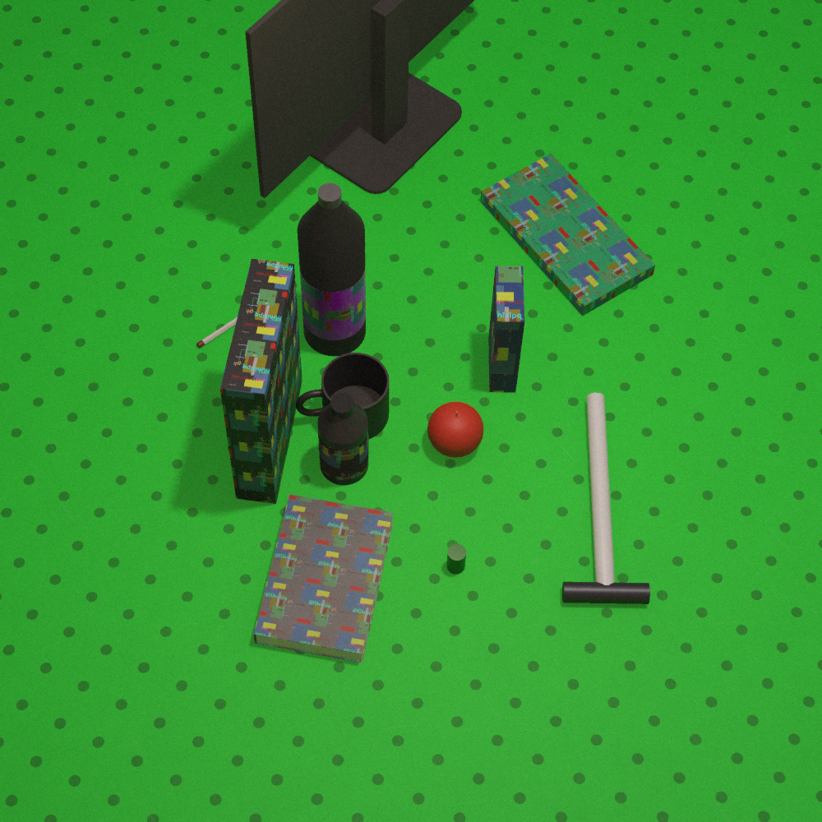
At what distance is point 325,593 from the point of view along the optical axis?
222.2 centimetres

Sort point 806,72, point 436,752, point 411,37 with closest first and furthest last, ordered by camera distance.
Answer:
point 436,752
point 411,37
point 806,72

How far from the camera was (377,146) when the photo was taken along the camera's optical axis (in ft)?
8.62

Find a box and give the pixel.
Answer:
(262, 380)

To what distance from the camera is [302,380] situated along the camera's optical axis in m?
2.42

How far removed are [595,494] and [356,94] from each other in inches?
27.01

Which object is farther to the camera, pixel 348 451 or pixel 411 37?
pixel 411 37

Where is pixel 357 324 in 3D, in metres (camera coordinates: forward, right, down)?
(2.403, -0.073, -0.119)

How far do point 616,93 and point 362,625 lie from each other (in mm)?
990

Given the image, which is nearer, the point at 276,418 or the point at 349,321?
the point at 276,418

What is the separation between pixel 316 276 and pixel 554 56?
0.69 meters

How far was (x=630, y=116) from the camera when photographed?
268.1 cm

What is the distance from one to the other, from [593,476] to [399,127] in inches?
25.86

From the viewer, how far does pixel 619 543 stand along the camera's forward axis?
90.45 inches

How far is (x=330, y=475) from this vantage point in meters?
2.32

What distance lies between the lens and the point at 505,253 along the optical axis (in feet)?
8.34

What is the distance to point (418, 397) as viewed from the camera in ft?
7.91

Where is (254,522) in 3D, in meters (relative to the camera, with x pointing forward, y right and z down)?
(2.305, -0.207, 0.147)

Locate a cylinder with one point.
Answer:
(456,559)
